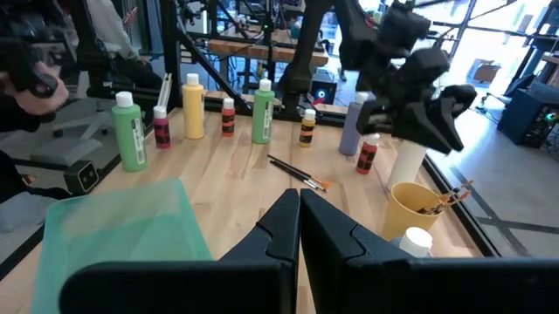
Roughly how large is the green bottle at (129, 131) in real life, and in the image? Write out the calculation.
Real size ≈ 16.3 cm
Endpoints: (123, 91), (136, 170)
Size in pixels = √((136 - 123)² + (170 - 91)²) = 80 px
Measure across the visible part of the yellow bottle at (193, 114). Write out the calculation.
Real size ≈ 16.3 cm
Endpoints: (193, 73), (193, 139)
Size in pixels = 139 - 73 = 66 px
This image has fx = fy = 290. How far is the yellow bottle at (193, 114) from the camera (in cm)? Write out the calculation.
Depth = focal length × real size / size in pixels = 290 × 16.3 / 66 = 71.6 cm
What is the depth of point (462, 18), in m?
3.95
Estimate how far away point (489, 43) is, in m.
4.14
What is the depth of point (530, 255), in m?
1.62
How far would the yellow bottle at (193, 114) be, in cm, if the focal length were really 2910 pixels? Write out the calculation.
Depth = focal length × real size / size in pixels = 2910 × 16.3 / 66 = 718.7 cm
